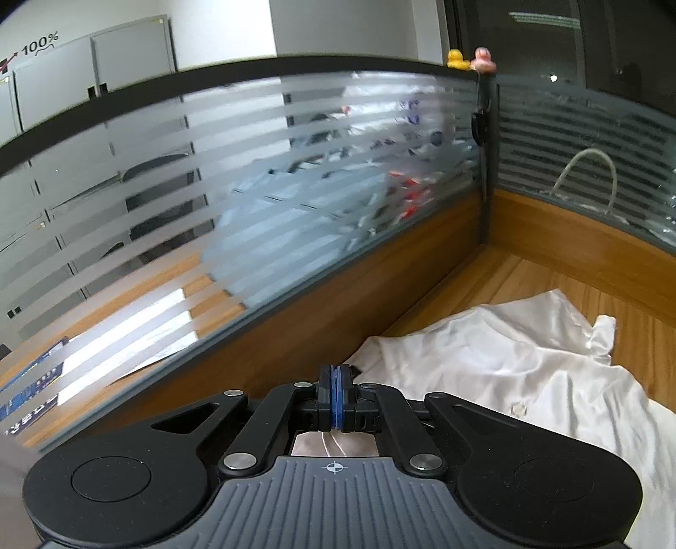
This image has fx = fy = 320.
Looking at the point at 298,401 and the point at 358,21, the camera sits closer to the point at 298,401.
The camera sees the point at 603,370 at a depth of 28 centimetres.
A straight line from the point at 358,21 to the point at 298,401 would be 138 centimetres long.
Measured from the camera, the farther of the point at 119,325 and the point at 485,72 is the point at 485,72.
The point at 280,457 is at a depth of 6 centimetres.
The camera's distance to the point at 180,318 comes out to 23 centimetres.
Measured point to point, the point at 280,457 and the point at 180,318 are 20 centimetres apart.
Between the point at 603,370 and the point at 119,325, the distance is 50 centimetres.
